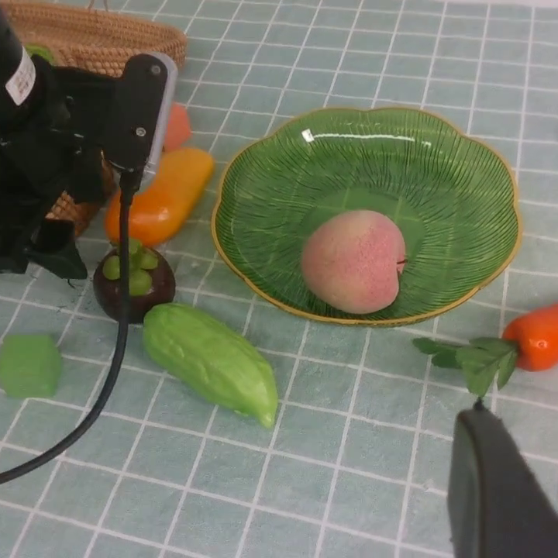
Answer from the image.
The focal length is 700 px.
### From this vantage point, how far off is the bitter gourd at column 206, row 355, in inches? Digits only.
19.5

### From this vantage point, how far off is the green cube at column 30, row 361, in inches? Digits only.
20.3

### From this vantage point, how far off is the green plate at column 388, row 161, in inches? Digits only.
25.3

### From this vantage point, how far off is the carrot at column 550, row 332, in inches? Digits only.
19.2

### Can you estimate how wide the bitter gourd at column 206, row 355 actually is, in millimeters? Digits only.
50

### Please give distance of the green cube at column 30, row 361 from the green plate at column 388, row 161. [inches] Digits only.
14.0

